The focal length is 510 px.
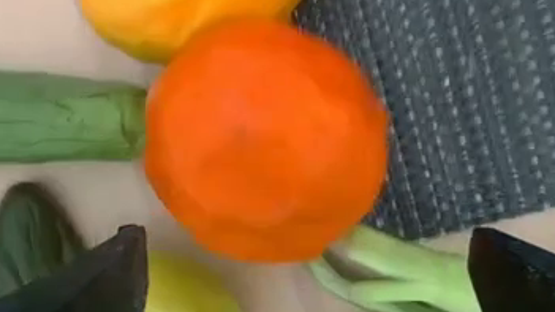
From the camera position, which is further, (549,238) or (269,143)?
(549,238)

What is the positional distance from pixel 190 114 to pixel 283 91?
0.025 metres

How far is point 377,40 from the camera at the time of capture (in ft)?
0.593

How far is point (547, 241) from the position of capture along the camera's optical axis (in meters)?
0.179

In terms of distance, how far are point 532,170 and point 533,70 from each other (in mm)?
34

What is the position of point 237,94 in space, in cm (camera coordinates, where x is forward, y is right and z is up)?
(12.7, -1.0, 1.5)

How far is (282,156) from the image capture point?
12.7cm

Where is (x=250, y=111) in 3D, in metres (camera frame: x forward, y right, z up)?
(0.126, -0.007, 0.011)

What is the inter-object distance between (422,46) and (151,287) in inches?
4.76

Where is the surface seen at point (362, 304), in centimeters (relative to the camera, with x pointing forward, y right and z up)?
(17.5, 2.9, -5.1)

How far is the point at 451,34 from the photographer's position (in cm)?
17.6

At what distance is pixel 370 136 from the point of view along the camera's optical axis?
0.134 metres

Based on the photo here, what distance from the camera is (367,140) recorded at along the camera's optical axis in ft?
0.439

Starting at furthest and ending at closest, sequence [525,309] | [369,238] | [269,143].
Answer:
1. [369,238]
2. [269,143]
3. [525,309]

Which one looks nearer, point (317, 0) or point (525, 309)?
point (525, 309)

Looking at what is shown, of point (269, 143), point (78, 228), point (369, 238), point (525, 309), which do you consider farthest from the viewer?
point (78, 228)

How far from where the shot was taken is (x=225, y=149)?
0.128 metres

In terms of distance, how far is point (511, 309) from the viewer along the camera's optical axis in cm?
9.3

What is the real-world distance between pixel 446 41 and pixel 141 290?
0.132m

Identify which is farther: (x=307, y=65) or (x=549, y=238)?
(x=549, y=238)

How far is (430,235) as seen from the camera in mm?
185

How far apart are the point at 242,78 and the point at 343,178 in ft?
0.118
